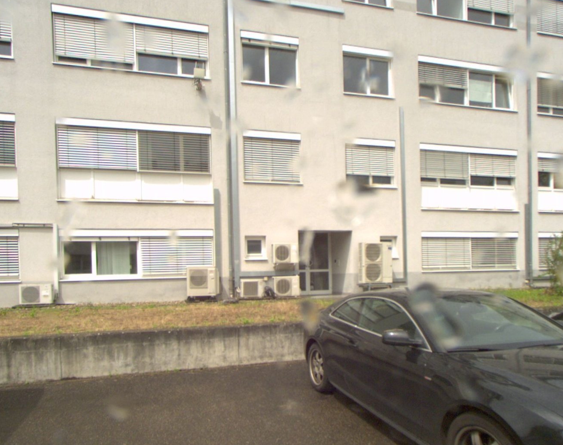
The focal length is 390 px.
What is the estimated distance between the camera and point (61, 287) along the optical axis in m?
10.4

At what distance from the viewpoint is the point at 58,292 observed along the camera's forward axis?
10.3m

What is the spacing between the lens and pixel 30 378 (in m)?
5.23

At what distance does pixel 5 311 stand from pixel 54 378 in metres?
5.85

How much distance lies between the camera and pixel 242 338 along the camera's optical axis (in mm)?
6266

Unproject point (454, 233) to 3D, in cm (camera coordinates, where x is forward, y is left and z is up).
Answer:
(1441, -614, -44)

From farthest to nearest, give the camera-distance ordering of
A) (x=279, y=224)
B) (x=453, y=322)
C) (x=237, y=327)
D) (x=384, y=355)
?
(x=279, y=224)
(x=237, y=327)
(x=453, y=322)
(x=384, y=355)

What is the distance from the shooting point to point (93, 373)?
551cm

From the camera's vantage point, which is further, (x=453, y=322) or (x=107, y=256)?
(x=107, y=256)

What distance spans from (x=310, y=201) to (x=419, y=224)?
4075 millimetres

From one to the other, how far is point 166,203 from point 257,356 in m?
6.74

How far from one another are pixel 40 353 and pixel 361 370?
461cm

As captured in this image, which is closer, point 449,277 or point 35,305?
point 35,305

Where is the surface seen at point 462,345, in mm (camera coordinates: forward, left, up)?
(4416, -2056, -1405)

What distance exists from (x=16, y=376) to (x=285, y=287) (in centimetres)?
769

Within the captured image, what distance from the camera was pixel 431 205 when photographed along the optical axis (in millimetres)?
14385

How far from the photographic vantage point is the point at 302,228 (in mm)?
12614

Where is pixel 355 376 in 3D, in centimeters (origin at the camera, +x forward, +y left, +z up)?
(376, -73, -153)

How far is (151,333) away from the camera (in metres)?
6.56

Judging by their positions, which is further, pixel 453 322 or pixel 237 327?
pixel 237 327

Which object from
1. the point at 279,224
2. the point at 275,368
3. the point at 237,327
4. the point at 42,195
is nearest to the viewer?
the point at 275,368

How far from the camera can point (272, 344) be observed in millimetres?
6410

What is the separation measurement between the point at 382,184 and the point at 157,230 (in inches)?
346
